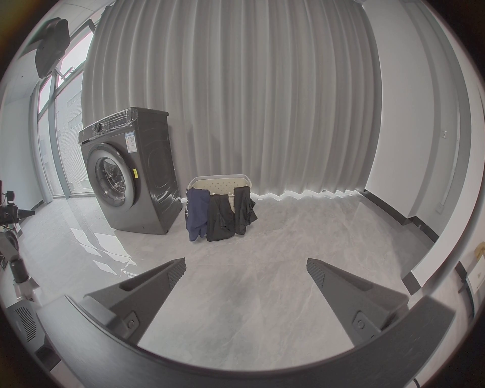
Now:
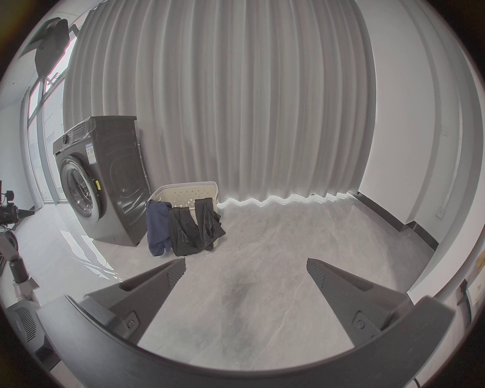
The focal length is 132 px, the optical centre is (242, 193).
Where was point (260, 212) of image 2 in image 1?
[279, 204]
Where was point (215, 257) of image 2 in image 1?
[245, 241]
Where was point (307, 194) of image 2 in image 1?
[319, 190]
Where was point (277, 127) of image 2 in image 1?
[295, 129]
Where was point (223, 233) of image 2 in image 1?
[256, 218]
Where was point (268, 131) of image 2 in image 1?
[287, 132]
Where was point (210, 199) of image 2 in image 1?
[247, 188]
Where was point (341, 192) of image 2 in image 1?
[349, 189]
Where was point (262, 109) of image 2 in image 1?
[282, 113]
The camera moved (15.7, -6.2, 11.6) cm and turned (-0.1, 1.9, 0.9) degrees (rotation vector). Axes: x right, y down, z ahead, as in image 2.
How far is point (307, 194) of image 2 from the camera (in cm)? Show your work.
Same point in image 1: (319, 190)
Lens distortion: too large to triangulate
Depth by eye ~ 127.6 cm
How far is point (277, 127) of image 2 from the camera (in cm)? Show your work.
Same point in image 1: (295, 129)
Lens distortion: too large to triangulate
Depth by eye ~ 98.6 cm
